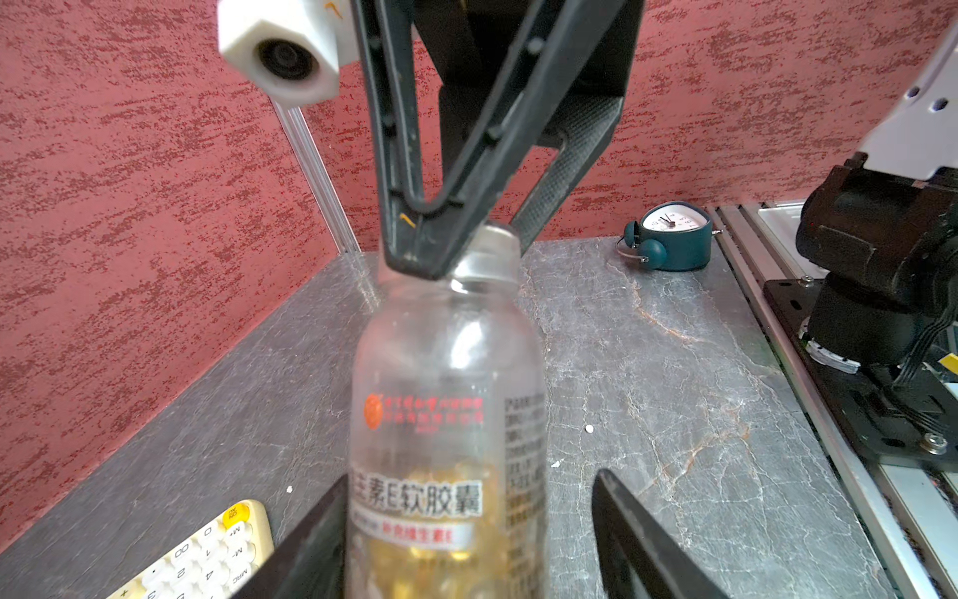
Prompt: In the frame, are the gripper jaws left or right of the teal alarm clock at 670,238?
Response: left

Prompt: From the camera's point of view, does the teal alarm clock at 670,238 need to move closer or farther to get to the bottle at 470,537?
Response: closer

Prompt: Across the image, toward the teal alarm clock at 670,238, which way does the bottle at 470,537 need to go? Left or right?
Response: right

Prompt: When the bottle at 470,537 is moved to the teal alarm clock at 670,238, is the motion up or down in the image?
Response: up

